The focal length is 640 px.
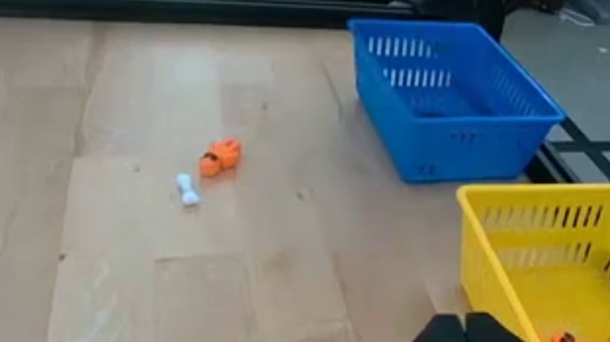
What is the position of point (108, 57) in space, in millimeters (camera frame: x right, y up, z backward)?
(-152, 88, -537)

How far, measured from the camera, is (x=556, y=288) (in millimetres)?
345

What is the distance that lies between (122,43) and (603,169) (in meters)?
1.880

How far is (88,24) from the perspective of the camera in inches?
22.96

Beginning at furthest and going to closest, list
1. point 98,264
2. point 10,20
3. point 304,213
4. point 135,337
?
point 10,20, point 304,213, point 98,264, point 135,337

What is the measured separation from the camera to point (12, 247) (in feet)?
1.155

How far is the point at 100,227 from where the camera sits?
0.369 m

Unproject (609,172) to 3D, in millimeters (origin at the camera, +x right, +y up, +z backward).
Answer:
(1020, -2, -2021)

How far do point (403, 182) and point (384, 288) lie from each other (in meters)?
0.103

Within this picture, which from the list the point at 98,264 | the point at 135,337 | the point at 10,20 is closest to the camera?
the point at 135,337

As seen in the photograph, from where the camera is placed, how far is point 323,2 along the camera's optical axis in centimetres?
63.5

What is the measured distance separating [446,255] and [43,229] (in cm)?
22.5

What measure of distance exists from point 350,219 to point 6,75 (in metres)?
0.283

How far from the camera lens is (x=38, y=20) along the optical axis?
22.79 inches

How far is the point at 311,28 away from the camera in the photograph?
61.9cm

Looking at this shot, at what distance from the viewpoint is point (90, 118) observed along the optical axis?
18.18 inches

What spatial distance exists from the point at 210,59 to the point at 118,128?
0.125 m

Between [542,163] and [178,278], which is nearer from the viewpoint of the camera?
[178,278]

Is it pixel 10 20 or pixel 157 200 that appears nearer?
pixel 157 200

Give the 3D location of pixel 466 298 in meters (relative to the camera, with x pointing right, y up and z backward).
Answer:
(0.089, -0.070, -0.339)

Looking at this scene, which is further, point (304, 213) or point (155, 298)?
point (304, 213)

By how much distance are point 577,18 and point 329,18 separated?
305.7cm

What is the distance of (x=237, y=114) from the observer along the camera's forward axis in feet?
1.579
